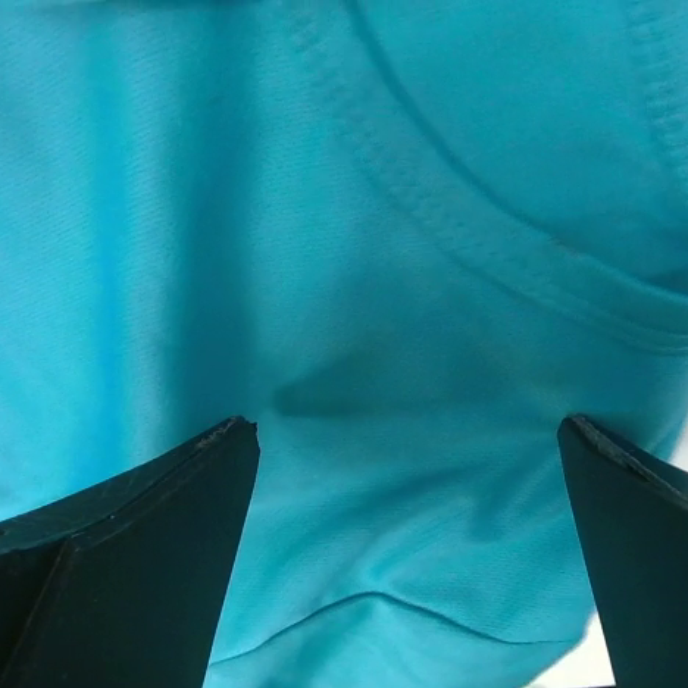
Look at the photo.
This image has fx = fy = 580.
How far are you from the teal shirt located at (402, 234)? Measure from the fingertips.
0.050 meters

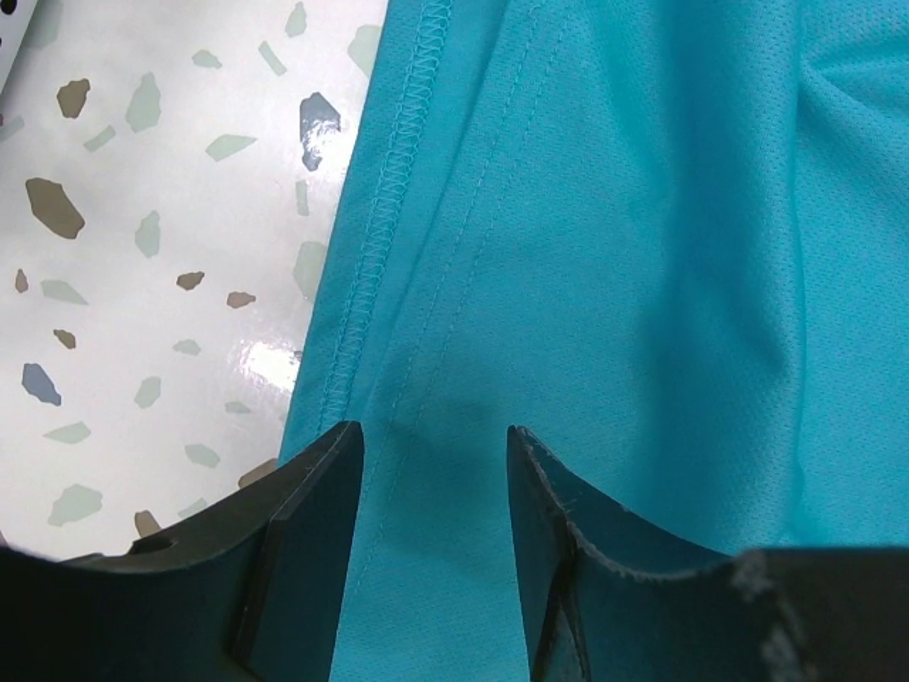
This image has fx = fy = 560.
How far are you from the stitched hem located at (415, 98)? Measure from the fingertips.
0.094 meters

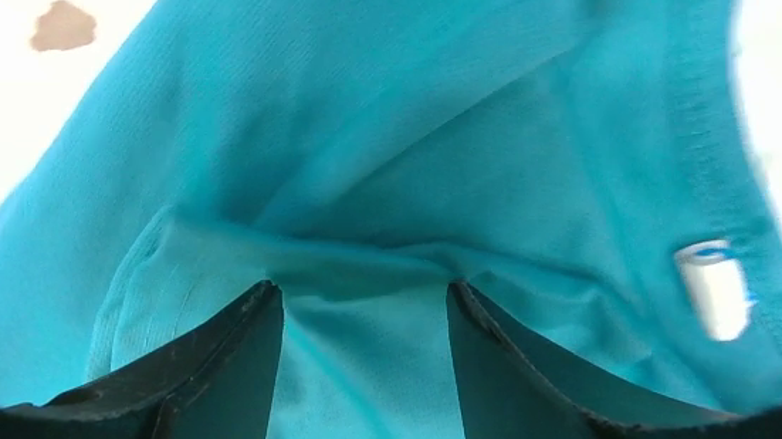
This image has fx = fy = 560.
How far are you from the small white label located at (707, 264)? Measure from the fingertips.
0.090 meters

